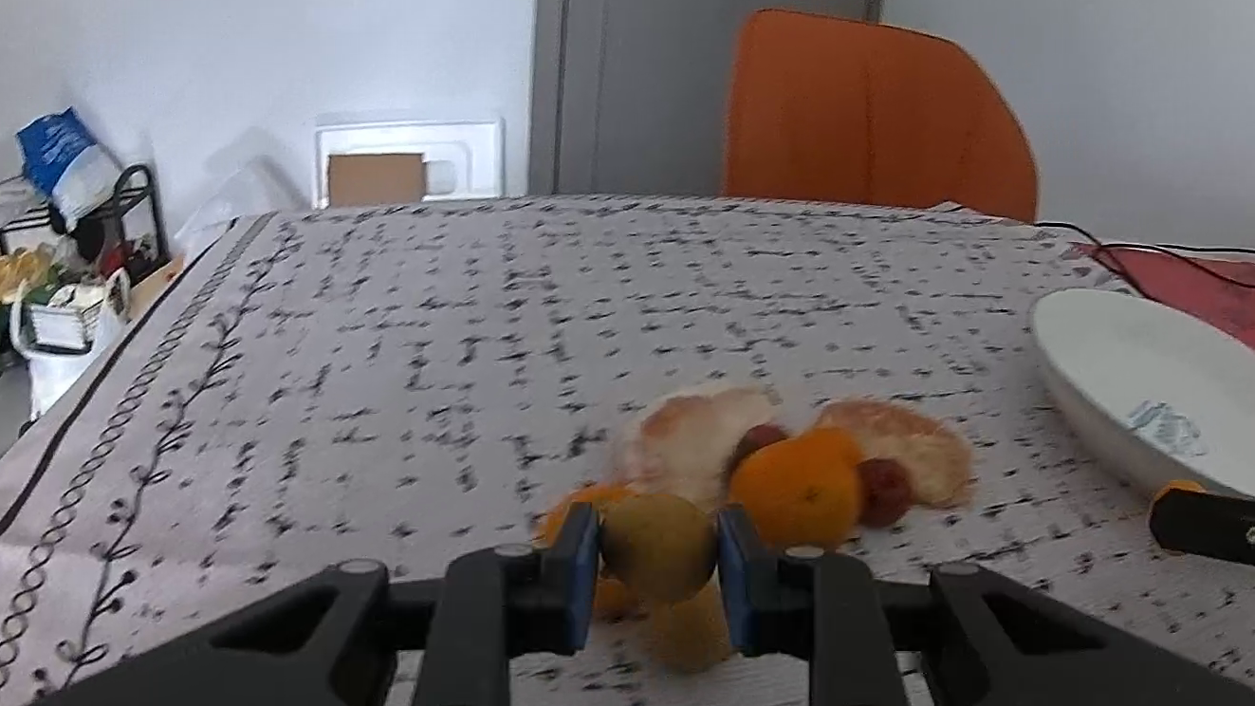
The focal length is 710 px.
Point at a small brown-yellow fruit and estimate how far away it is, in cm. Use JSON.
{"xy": [655, 540], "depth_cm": 13.1}
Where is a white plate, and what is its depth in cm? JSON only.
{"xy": [1161, 394], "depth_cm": 33.7}
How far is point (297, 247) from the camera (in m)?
0.411
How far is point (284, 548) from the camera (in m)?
0.202
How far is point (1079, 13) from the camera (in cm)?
100.9
